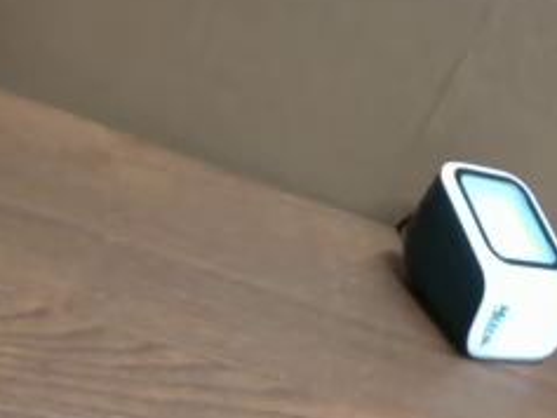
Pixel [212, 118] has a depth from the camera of 63 cm.
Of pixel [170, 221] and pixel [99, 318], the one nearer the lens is pixel [99, 318].
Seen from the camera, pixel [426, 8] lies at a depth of 59 cm.
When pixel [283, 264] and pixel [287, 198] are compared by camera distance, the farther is pixel [287, 198].
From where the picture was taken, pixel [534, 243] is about 53 cm away.
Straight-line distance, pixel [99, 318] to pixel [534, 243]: 30 cm.
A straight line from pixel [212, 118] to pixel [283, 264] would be 16 cm long.
